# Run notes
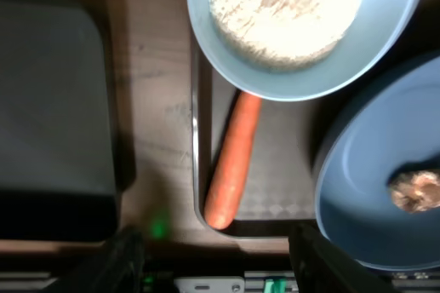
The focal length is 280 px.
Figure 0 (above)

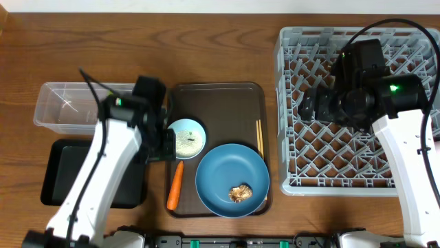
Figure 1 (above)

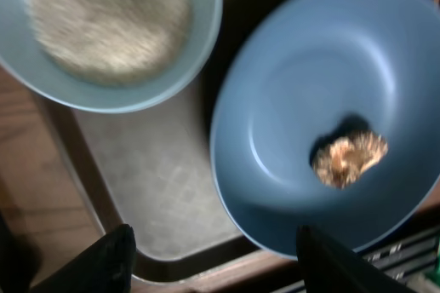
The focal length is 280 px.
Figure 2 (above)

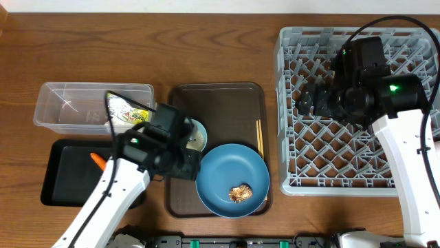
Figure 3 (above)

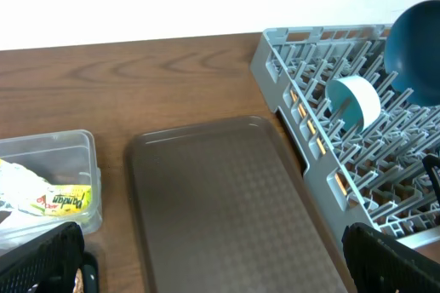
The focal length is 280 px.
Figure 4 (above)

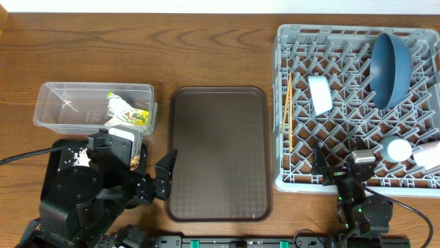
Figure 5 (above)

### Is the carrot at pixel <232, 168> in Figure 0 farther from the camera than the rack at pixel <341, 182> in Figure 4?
Nope.

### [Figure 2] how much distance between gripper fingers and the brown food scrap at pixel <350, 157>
17.7 cm.

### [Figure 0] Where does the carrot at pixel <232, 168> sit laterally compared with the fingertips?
1.3 cm to the right.

